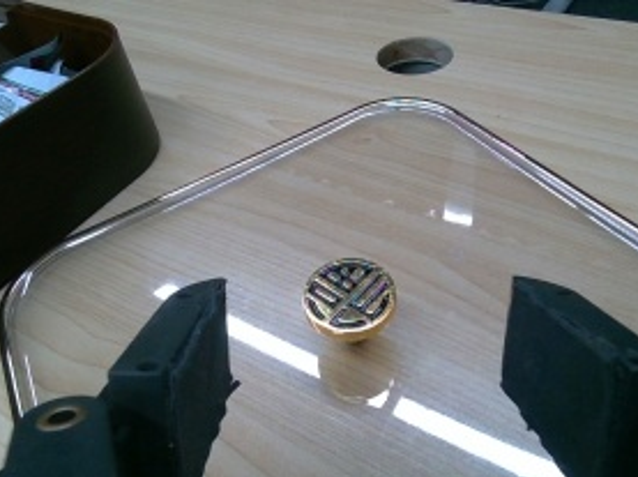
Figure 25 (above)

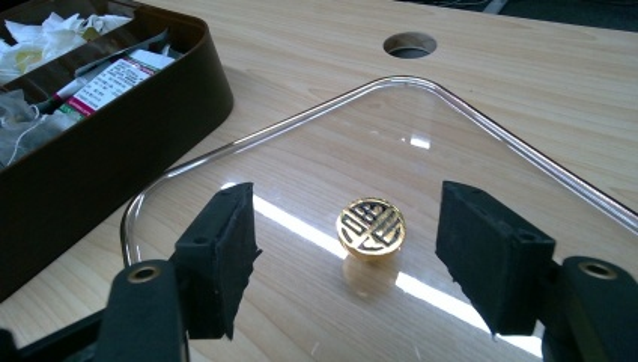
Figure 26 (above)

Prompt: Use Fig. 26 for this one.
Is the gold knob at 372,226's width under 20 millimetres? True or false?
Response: False.

